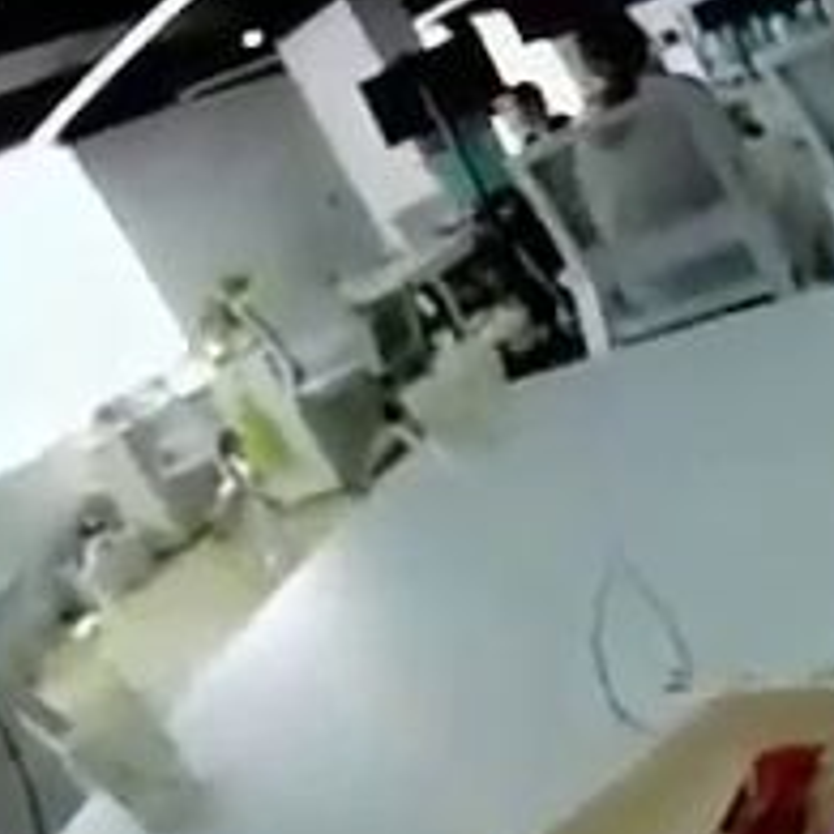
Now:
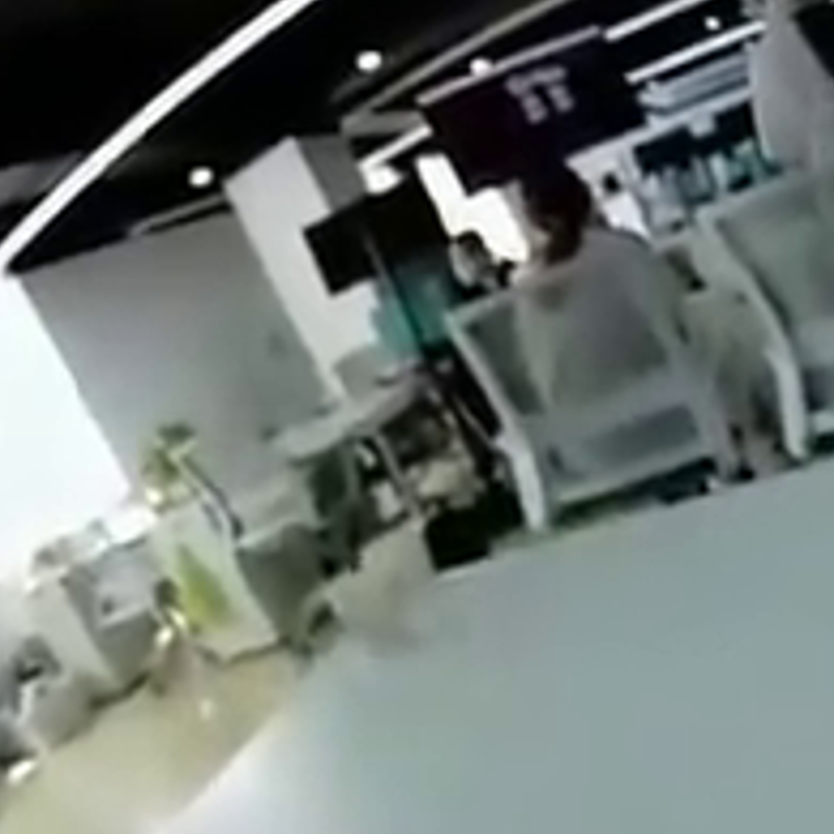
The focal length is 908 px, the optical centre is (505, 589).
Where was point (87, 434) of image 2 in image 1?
[144, 293]
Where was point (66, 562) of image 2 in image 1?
[126, 418]
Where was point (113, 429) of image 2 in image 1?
[170, 287]
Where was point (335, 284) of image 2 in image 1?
[393, 137]
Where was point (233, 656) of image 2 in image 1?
[296, 502]
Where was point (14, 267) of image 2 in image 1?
[65, 137]
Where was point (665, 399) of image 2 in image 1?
[725, 235]
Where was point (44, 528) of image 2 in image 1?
[104, 387]
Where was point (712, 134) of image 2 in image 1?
out of view
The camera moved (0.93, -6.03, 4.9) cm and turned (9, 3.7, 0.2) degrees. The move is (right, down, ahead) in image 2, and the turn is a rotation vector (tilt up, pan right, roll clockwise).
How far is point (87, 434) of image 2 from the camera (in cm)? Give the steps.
Match in image 1: (144, 293)
Lens distortion: too large to triangulate
Depth: about 515.7 cm
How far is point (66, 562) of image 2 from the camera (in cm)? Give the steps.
Match in image 1: (126, 418)
Lens distortion: too large to triangulate
Depth: about 433.6 cm
